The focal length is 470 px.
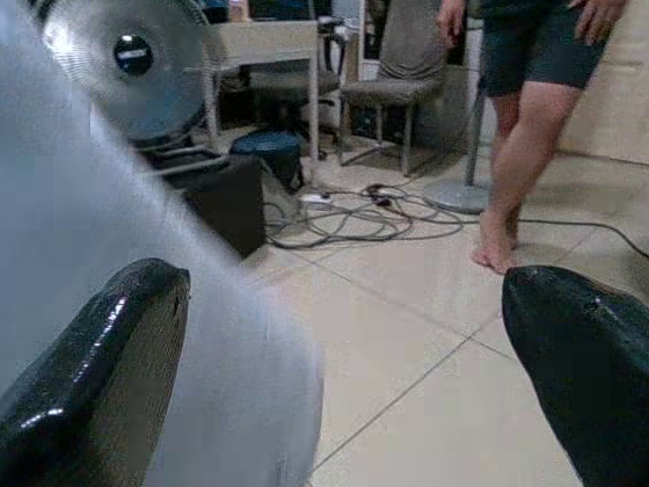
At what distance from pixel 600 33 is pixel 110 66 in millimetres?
1099

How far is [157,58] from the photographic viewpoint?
43.34 inches

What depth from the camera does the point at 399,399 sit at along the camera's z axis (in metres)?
0.91

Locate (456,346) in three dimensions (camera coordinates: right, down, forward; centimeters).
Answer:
(28.7, 22.5, 103.0)

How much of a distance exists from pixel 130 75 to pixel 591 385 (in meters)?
1.18

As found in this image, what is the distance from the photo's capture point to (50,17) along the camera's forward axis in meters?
1.01

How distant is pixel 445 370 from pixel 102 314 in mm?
978

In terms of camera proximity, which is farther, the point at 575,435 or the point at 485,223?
the point at 485,223

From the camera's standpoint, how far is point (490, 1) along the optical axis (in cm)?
115.6

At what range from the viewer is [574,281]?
0.282 feet

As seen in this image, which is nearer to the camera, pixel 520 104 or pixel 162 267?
pixel 162 267

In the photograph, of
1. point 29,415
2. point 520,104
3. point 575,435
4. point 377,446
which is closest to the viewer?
point 29,415

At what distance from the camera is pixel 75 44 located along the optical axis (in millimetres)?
1036

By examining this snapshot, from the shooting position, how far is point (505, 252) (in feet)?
4.19

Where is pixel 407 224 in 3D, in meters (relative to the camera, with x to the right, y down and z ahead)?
(0.272, -0.063, 1.552)

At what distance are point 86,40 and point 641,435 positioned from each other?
1.24 meters

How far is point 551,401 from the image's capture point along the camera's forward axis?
0.09 m

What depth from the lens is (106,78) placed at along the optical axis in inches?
42.01

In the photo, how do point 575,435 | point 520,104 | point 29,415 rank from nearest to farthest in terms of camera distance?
point 29,415 < point 575,435 < point 520,104

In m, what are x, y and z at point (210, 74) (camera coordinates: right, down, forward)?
(-0.292, -0.430, 1.184)

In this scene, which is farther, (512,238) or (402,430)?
(512,238)

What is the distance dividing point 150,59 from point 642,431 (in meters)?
1.20

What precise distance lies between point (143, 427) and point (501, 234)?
4.283 ft
